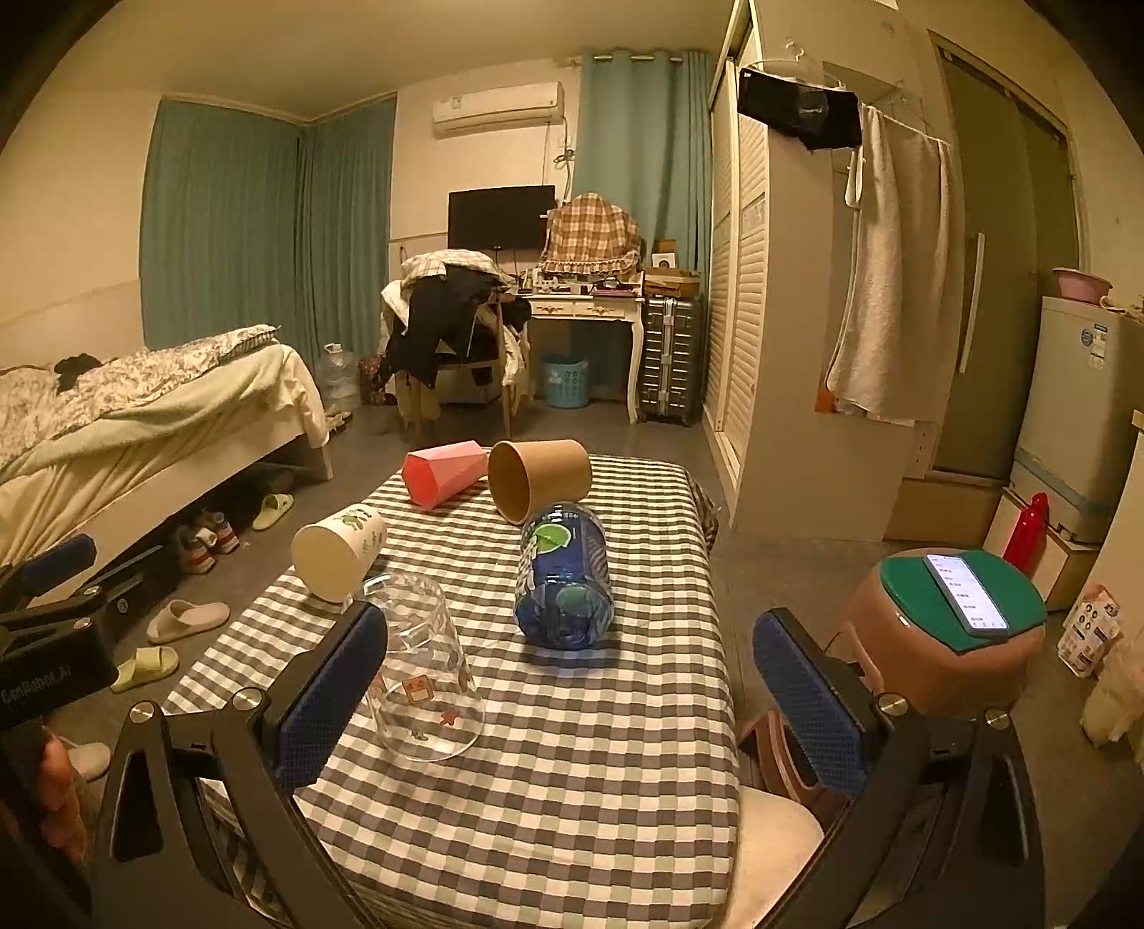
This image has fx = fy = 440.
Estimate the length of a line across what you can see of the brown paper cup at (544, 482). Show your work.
Real span ~ 11.6 cm
Opposite edges: (488, 484), (591, 481)
Span in pixels = sqrt((591 - 488)**2 + (484 - 481)**2) = 103 px
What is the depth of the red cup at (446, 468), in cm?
49.9
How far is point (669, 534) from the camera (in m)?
0.44
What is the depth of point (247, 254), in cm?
227.8
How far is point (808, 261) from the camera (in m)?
1.01
